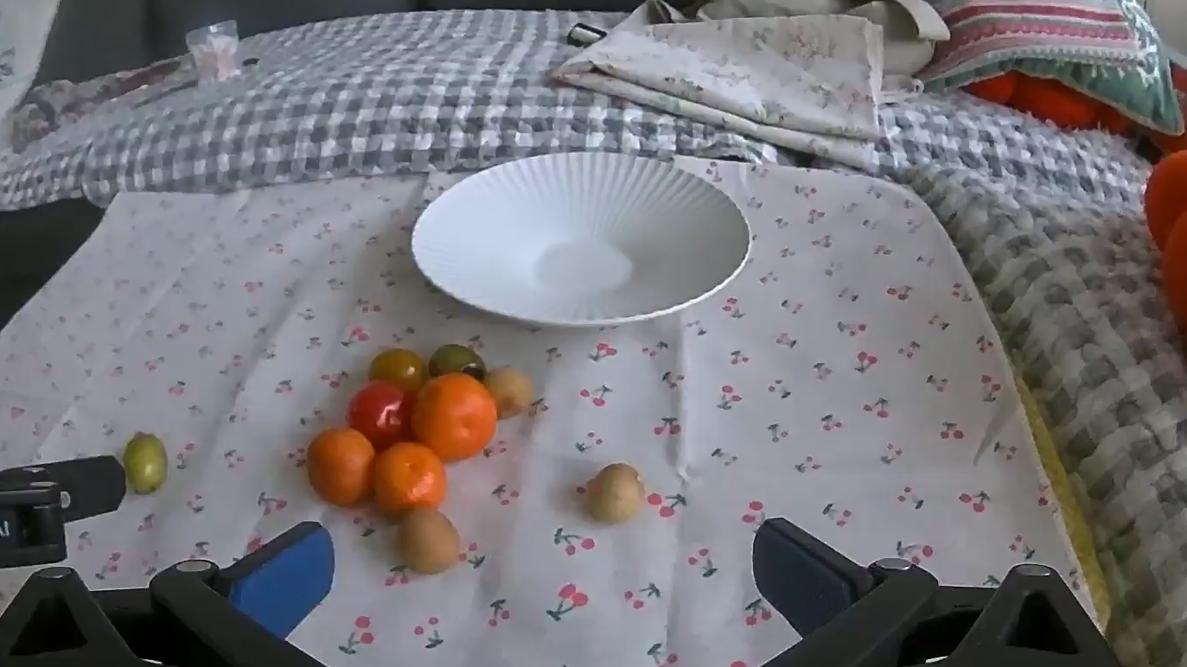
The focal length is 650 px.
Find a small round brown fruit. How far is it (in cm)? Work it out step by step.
Position in the image: (618, 489)
Opposite edges: (592, 517), (637, 472)
Size in the image = √((637 − 592)² + (517 − 472)²) = 64 px
True size ≈ 2.8 cm
Depth = focal length × true size ÷ size in the image = 650 × 2.8 ÷ 64 = 28.4 cm
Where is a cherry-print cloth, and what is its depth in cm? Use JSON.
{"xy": [844, 395], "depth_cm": 32.2}
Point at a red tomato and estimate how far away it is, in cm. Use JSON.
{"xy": [378, 411], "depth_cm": 30.9}
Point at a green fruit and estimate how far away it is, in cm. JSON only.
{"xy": [147, 466], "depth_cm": 30.0}
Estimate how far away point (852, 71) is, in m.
0.539
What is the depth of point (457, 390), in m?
0.300
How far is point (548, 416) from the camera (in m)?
0.331
